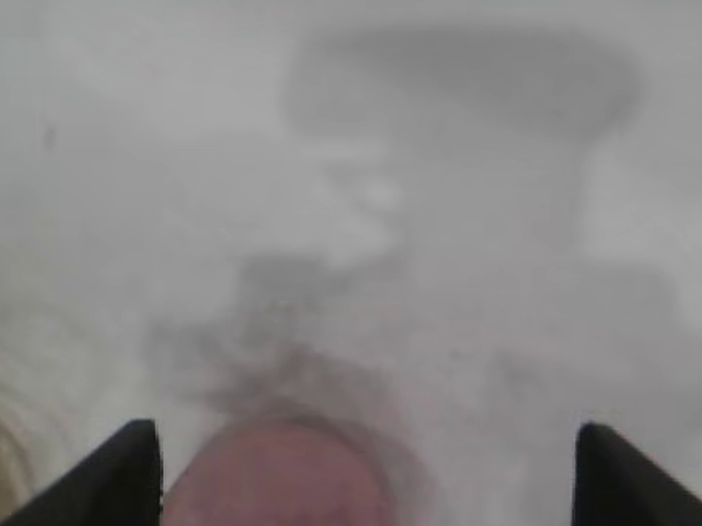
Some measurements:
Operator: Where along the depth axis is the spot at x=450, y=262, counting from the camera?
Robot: 20 centimeters.
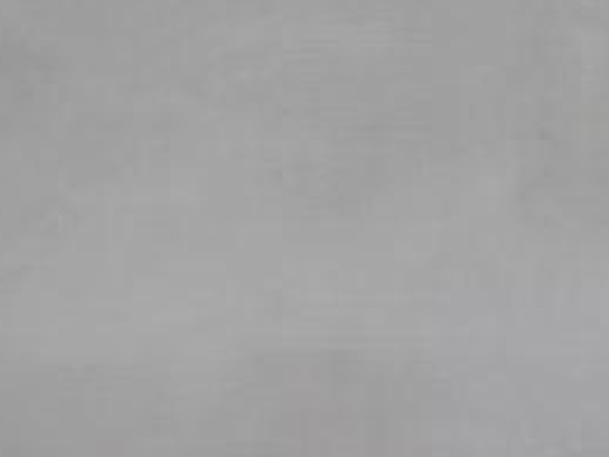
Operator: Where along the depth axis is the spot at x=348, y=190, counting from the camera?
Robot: 40 centimeters.
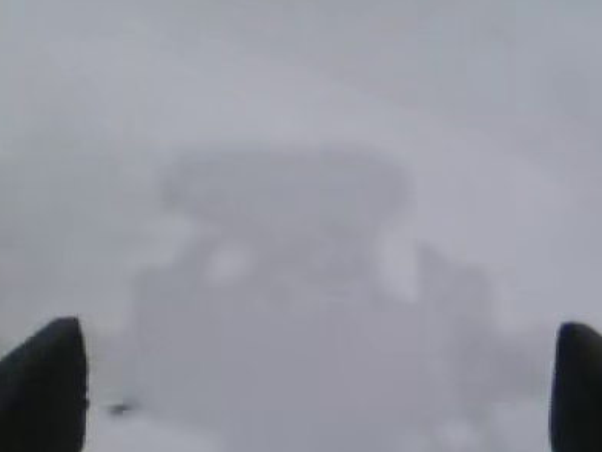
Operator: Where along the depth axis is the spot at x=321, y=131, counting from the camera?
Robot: 26 centimeters.
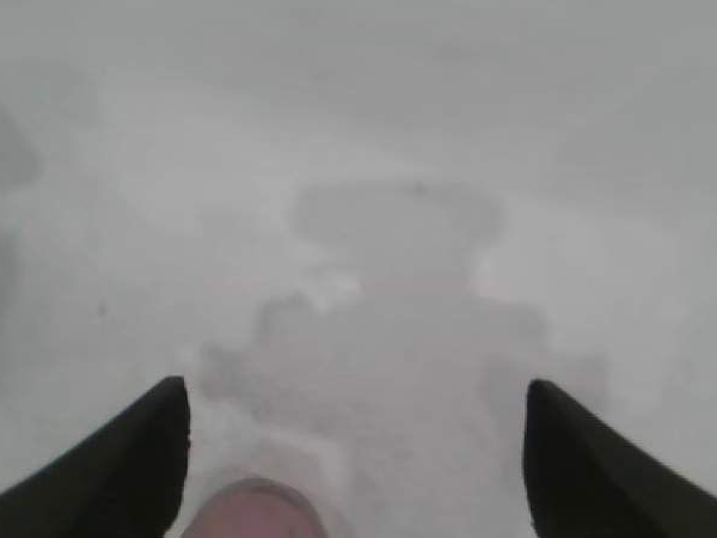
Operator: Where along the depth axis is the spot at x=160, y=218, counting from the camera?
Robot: 26 centimeters.
